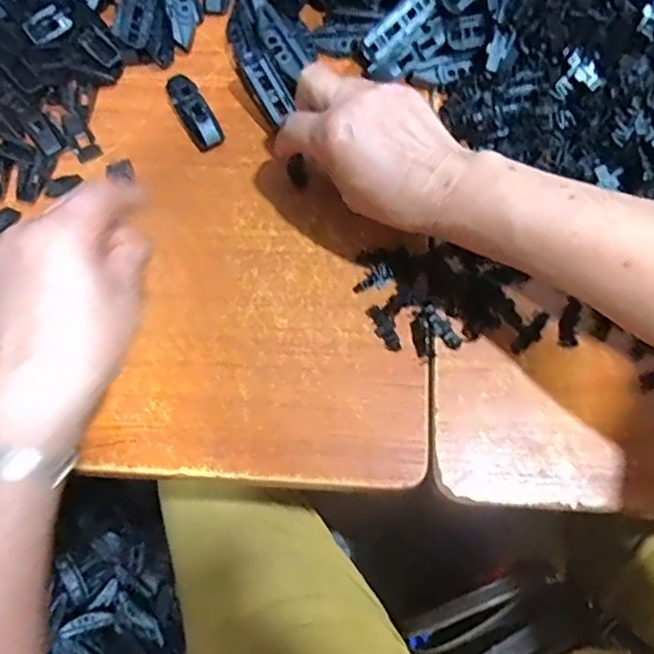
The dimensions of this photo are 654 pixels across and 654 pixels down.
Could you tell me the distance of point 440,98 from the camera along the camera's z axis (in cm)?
48.2

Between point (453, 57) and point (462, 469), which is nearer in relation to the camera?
point (462, 469)

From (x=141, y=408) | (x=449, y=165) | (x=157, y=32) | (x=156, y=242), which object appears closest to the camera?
(x=449, y=165)

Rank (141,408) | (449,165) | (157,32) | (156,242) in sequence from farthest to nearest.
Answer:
1. (157,32)
2. (156,242)
3. (141,408)
4. (449,165)

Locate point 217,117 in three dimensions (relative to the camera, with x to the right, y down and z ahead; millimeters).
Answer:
(-86, -163, 478)

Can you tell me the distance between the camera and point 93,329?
292 millimetres

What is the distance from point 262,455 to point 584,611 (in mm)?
286

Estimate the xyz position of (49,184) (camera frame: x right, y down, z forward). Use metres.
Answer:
(-0.210, -0.108, 0.465)

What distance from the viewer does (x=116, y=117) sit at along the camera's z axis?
48.3cm

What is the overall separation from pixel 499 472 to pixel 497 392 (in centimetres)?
5.0

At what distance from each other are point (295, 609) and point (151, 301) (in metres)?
0.254

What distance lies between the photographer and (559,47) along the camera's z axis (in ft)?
1.369

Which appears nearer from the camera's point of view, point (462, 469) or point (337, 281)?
point (462, 469)

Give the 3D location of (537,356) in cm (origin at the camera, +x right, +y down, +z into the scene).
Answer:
(13.9, 1.9, 40.6)

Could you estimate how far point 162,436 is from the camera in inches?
15.49

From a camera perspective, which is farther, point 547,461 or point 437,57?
point 437,57

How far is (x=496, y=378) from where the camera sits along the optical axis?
399 mm

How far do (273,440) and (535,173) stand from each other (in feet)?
0.730

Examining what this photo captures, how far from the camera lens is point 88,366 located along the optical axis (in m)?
0.288

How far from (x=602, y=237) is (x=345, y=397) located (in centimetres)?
18.1

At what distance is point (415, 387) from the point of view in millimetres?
398

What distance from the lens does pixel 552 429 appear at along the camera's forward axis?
38.8 cm

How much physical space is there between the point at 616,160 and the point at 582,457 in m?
0.196
